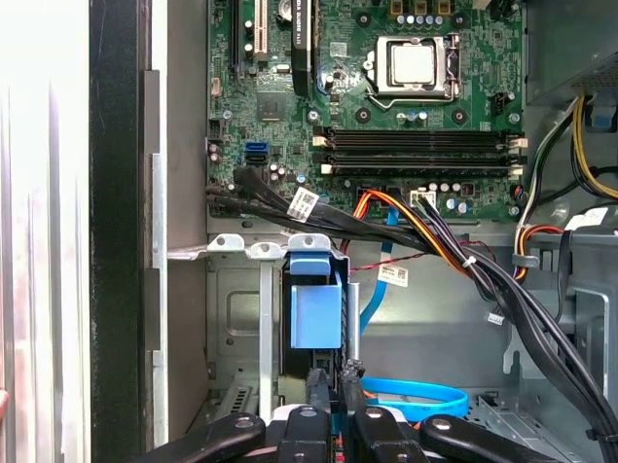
What is the distance between the camera and the circuit board located at <386, 94> (meters)? No need to be exact.
0.30

How far off is the point at <232, 196> from whoever took this picture (meters)? No need to be exact.
0.26

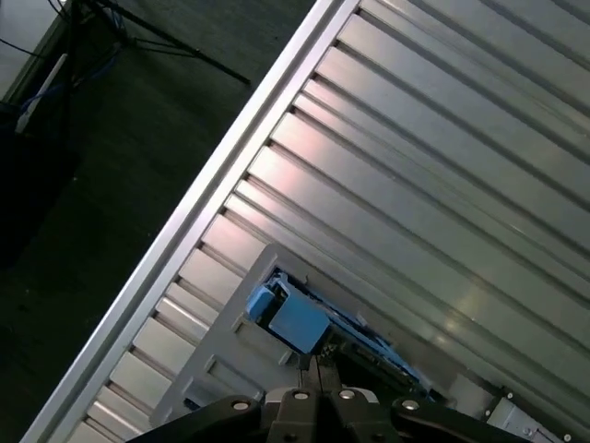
What is the distance between the camera and the point at <250, 151> (meters)? No need to be exact.
0.36

How far off is the point at <513, 368> from whoever took this picture (meters)? No need to be exact.
0.35

